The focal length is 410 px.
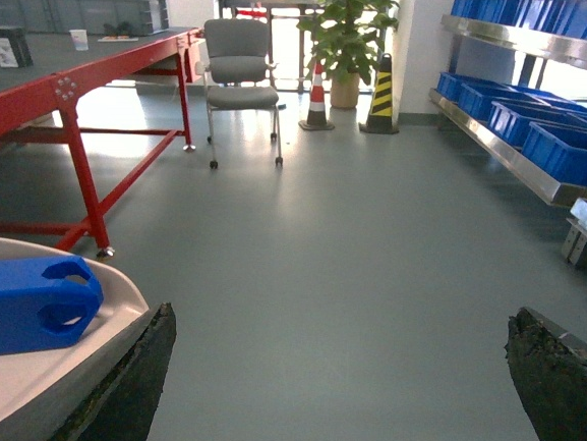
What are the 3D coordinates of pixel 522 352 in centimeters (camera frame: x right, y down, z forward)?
(5.2, 3.0, 9.0)

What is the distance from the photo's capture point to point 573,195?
180.9cm

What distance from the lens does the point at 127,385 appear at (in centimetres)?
7.7

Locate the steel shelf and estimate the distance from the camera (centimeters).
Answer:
[499,147], 232.1 centimeters

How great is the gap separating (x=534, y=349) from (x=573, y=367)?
0.010 m

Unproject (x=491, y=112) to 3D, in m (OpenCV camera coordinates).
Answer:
(1.245, -0.678, 2.511)

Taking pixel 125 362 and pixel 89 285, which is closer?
pixel 125 362

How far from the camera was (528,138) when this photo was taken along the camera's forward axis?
211.0cm

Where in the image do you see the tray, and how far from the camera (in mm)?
[32,382], 242 mm

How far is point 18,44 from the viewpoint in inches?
60.47

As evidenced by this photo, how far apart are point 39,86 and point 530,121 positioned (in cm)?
223.4

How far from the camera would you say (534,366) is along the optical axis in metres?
0.085

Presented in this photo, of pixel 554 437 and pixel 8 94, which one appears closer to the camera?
pixel 554 437

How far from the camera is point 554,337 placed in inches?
3.29

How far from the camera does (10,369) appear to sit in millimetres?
251

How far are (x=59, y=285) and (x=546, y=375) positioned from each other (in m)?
0.266

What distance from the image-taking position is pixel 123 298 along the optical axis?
11.49 inches

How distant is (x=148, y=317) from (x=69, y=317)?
21.8 cm

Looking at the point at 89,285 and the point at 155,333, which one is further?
the point at 89,285
